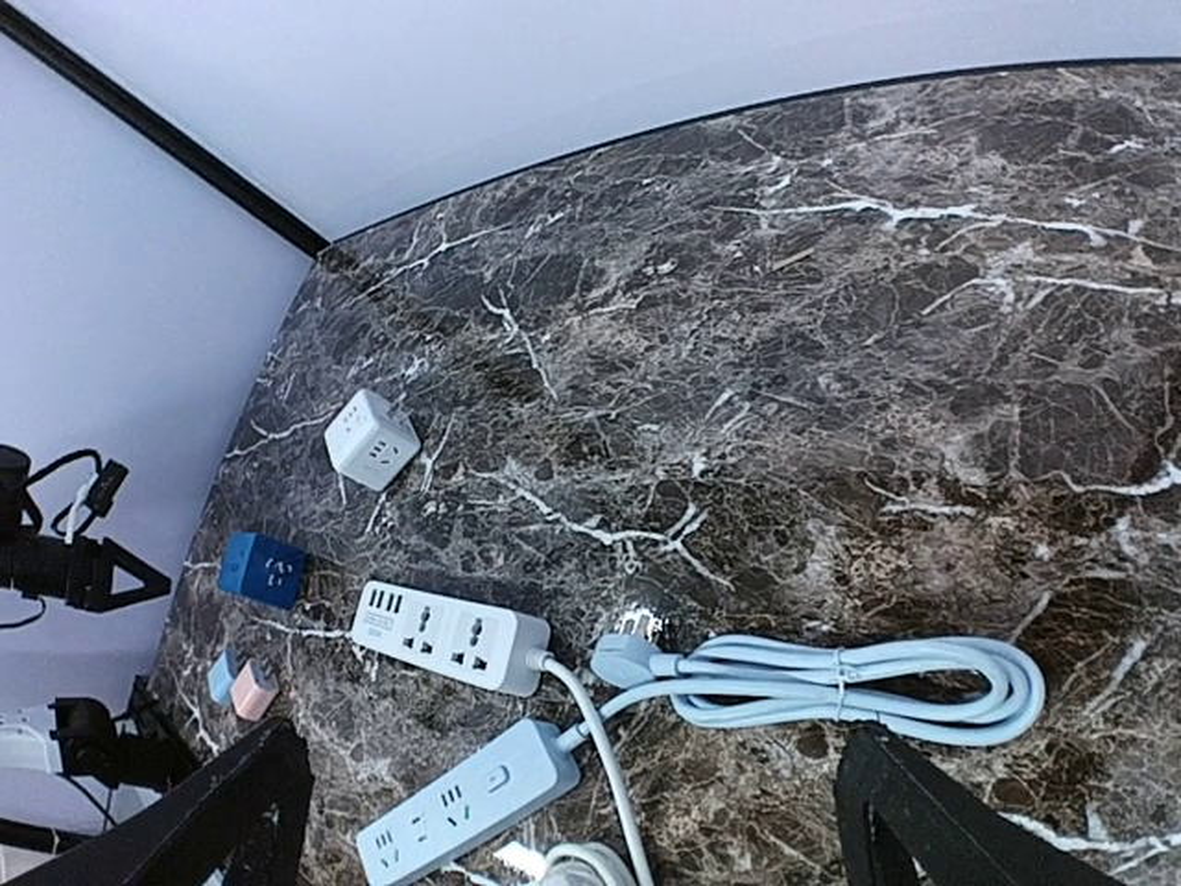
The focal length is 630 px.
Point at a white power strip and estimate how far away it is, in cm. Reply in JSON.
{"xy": [477, 645], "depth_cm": 35.9}
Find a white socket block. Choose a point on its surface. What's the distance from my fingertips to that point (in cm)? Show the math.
Where the fingertips would meet: at (575, 765), depth ~ 9.4 cm
White socket block: at (371, 438), depth ~ 48.7 cm
Ahead = object depth - fingertip depth = 48.7 - 9.4 = 39.3 cm
Right of the fingertips ~ -16.1 cm
Down from the fingertips ~ -5.7 cm
Straight-line distance = sqrt(ahead**2 + right**2 + down**2) = sqrt(39.3**2 + (-16.1)**2 + (-5.7)**2) = 42.9 cm
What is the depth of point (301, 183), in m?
0.806
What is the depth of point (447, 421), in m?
0.519
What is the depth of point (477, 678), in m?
0.349
